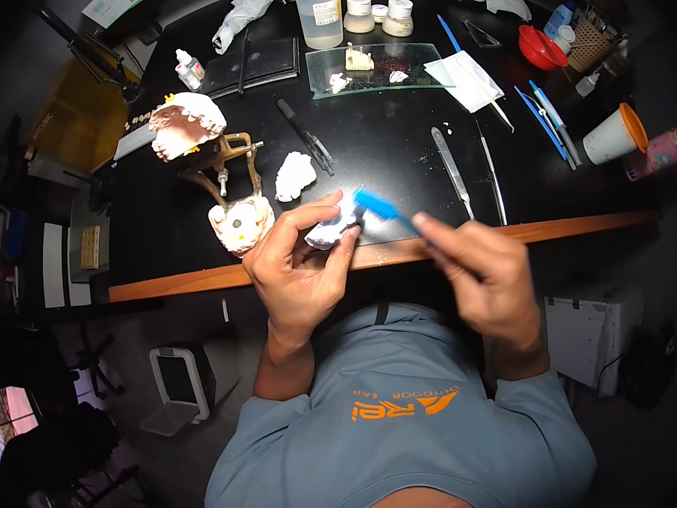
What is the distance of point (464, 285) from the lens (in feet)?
0.673

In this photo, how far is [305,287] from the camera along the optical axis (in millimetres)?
217

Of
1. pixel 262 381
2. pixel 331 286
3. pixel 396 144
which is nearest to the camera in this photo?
pixel 331 286

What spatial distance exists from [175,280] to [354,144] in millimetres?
277

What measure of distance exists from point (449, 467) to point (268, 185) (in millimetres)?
345

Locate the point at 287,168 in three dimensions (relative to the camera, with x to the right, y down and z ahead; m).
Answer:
(-0.055, -0.092, 0.267)

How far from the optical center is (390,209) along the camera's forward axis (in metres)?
0.206

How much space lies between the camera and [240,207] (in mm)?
277

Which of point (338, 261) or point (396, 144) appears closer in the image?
point (338, 261)

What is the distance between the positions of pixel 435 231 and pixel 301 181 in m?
0.148

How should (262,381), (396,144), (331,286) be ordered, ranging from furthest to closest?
(262,381) > (396,144) > (331,286)

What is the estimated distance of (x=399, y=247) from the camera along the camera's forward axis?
0.876 feet

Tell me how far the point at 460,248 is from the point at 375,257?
0.100m

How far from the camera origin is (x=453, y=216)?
271 millimetres

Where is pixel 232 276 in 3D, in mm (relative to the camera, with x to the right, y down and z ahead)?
(-120, 25, 276)

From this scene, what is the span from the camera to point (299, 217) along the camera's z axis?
0.201 m

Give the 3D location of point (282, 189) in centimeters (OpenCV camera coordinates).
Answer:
(-5.9, -6.7, 26.3)

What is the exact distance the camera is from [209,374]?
0.780 m

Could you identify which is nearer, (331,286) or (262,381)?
(331,286)

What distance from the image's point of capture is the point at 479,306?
0.194 m

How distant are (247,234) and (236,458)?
254mm

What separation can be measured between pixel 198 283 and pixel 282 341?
128 millimetres

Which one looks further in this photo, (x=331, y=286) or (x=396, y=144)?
(x=396, y=144)
